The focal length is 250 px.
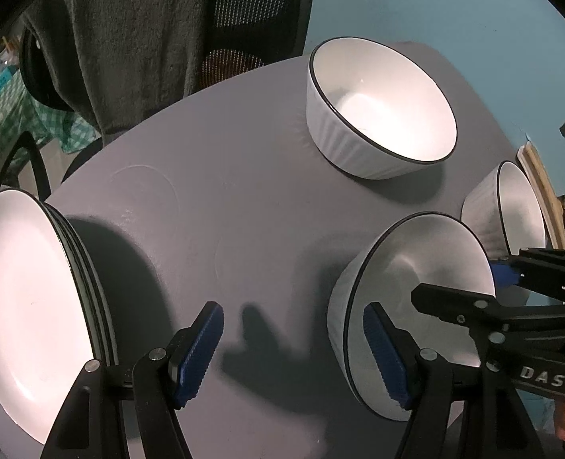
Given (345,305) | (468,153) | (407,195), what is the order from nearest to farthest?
1. (345,305)
2. (407,195)
3. (468,153)

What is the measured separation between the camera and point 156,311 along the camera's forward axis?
0.130 metres

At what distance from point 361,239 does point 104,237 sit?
175mm

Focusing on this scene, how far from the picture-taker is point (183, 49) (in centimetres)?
23.3

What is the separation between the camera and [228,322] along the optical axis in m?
0.137

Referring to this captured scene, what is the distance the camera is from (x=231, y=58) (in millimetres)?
268

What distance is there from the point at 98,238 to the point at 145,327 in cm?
6.8

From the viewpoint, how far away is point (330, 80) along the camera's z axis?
0.504 ft

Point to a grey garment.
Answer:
(133, 32)

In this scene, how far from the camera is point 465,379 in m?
0.055

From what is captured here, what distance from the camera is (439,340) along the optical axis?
132 mm

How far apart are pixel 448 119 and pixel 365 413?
0.219 meters

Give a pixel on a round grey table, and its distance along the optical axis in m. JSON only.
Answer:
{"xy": [234, 171], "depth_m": 0.157}

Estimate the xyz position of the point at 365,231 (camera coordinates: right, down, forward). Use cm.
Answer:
(5.7, 0.1, 16.3)

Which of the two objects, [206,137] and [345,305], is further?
[206,137]

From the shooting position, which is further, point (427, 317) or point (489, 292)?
point (427, 317)

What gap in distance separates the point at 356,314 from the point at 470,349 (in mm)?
84

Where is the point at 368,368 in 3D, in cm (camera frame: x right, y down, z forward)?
(5.4, 8.8, 13.1)

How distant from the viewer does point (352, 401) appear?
13.5 cm
